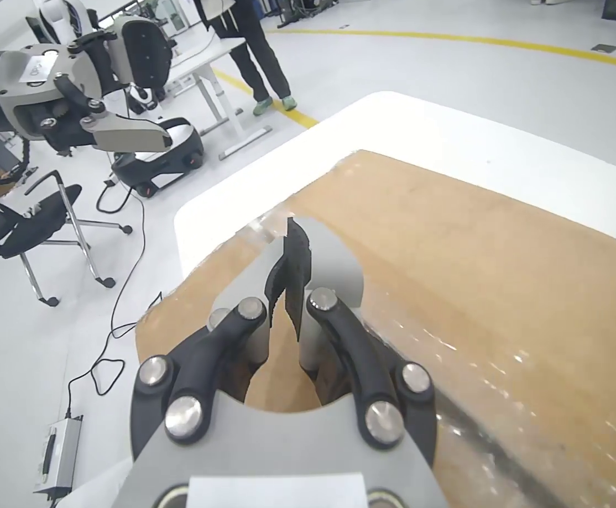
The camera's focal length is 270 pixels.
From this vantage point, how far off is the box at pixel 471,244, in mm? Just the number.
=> 146
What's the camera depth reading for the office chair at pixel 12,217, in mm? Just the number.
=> 1166
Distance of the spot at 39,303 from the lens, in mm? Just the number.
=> 1554
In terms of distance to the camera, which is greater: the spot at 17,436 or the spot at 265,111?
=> spot at 265,111
